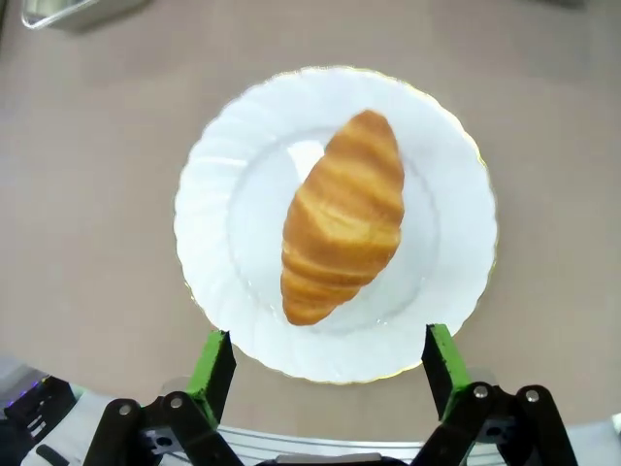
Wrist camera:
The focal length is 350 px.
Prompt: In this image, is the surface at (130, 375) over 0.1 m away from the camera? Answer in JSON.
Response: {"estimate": true}

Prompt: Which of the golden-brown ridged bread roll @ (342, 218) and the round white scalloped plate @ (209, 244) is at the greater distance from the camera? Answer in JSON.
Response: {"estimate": "round white scalloped plate"}

